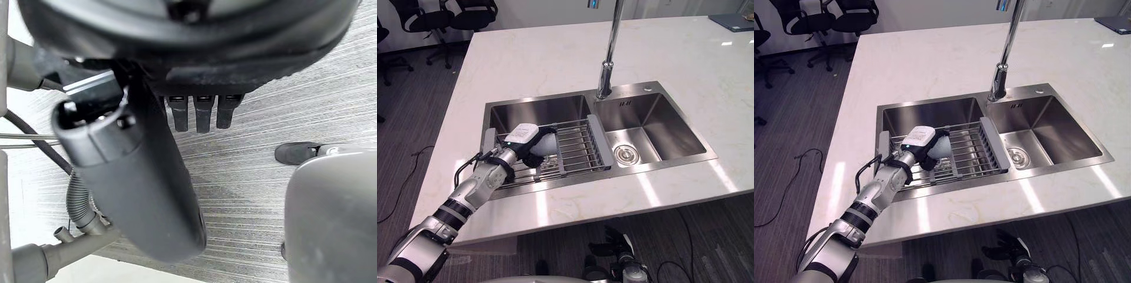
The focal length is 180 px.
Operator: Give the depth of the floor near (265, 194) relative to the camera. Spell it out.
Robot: twenty-two inches
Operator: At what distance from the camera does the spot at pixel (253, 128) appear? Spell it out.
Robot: twenty-three inches
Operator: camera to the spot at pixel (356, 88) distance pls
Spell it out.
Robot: eighteen inches
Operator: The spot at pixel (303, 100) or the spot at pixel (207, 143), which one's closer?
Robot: the spot at pixel (303, 100)
